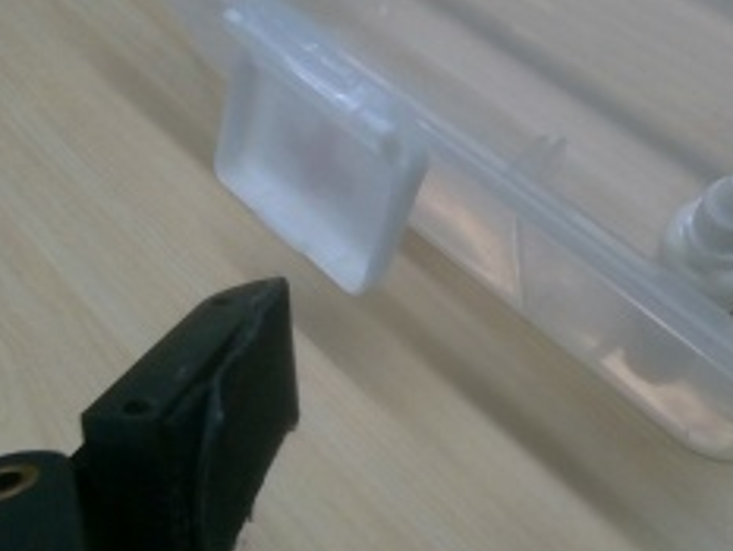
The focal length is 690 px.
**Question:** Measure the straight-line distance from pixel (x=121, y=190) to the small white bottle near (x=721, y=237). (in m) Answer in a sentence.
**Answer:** In the real scene, pixel (x=121, y=190) and the small white bottle near (x=721, y=237) are separated by 0.235 m, point to point.

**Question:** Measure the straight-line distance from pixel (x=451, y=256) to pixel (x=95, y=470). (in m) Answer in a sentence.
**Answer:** In the real scene, pixel (x=451, y=256) and pixel (x=95, y=470) are separated by 0.194 m, point to point.

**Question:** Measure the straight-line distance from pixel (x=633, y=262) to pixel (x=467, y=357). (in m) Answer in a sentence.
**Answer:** In the real scene, pixel (x=633, y=262) and pixel (x=467, y=357) are separated by 0.107 m, point to point.

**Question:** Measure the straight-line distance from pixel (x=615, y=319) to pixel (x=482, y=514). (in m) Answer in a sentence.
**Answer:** In the real scene, pixel (x=615, y=319) and pixel (x=482, y=514) are separated by 0.080 m, point to point.

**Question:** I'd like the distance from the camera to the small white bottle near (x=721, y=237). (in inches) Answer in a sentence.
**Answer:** In camera coordinates, the small white bottle near (x=721, y=237) has a depth of 6.3 in.

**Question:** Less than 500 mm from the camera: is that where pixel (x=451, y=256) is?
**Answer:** yes

